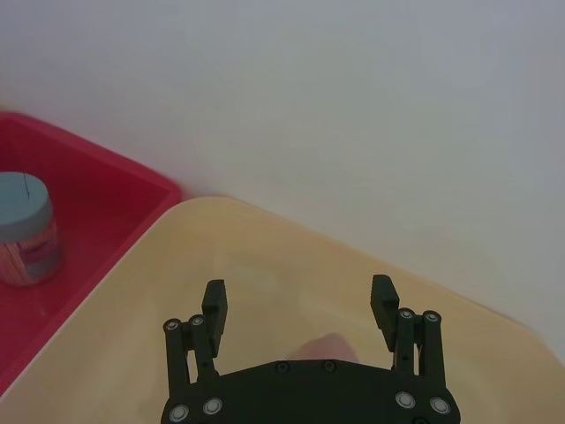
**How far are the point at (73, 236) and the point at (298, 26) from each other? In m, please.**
0.254 meters

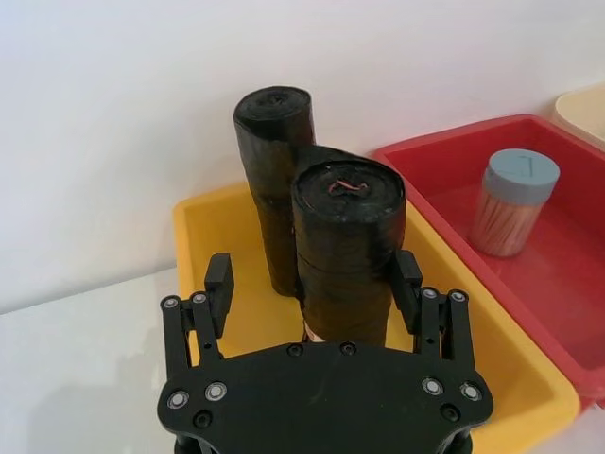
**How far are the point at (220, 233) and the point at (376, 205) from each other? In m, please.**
0.221 meters

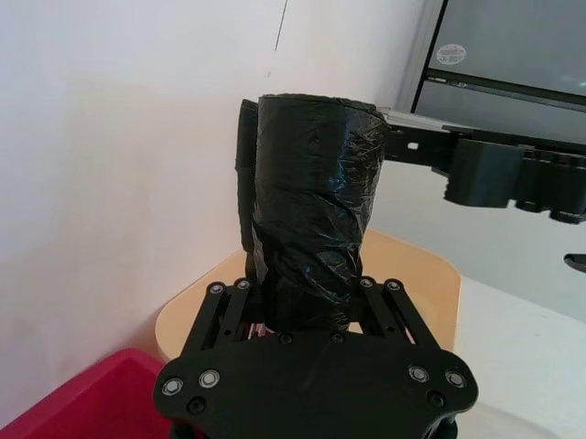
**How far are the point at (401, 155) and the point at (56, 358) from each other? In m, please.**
0.249 meters

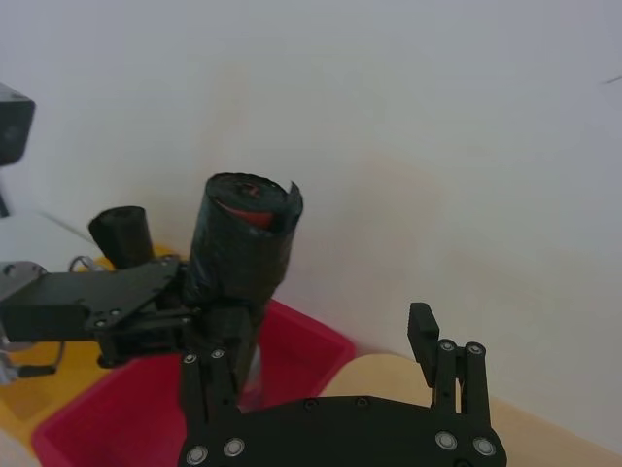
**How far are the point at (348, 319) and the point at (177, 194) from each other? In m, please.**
0.269 meters

